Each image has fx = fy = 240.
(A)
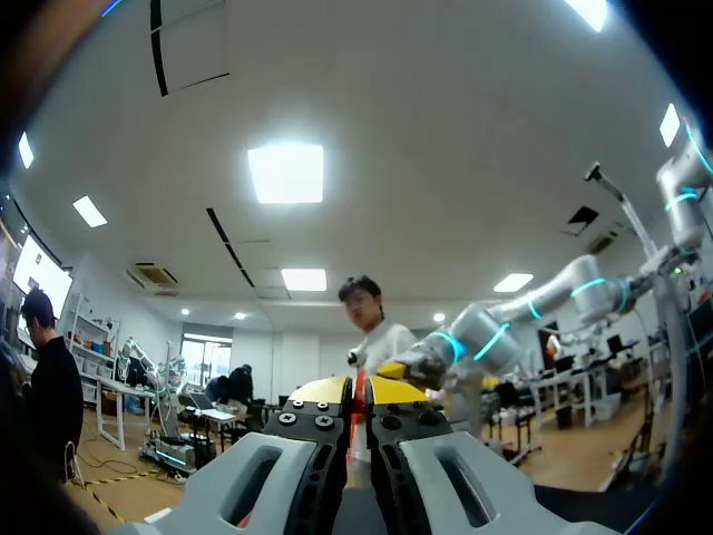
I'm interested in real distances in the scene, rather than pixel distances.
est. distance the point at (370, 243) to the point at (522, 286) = 3.50 metres.
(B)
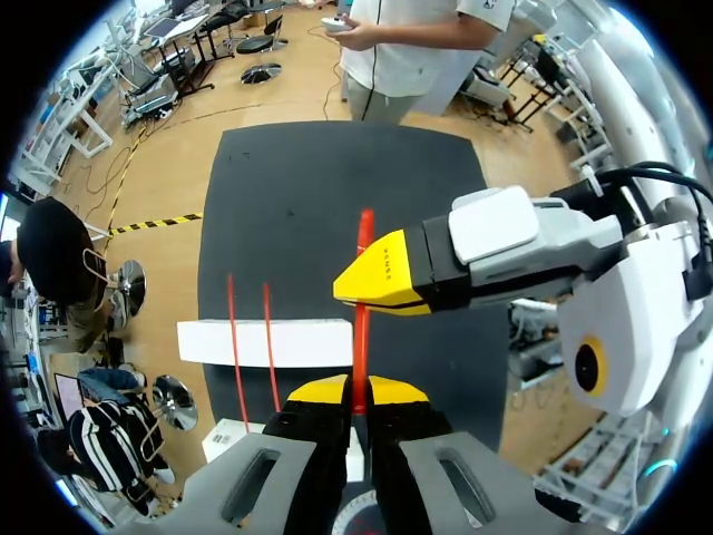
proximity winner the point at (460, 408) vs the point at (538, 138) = The point at (460, 408).
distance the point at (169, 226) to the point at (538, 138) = 3.57 metres.
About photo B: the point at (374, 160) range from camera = 0.49 metres.
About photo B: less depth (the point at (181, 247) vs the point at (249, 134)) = The point at (249, 134).
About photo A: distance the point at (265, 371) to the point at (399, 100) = 5.08 metres.
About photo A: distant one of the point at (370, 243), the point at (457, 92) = The point at (370, 243).
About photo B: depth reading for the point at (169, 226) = 1.09 metres.
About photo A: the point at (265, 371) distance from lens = 4.44 metres.
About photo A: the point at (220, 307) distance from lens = 3.78 metres.
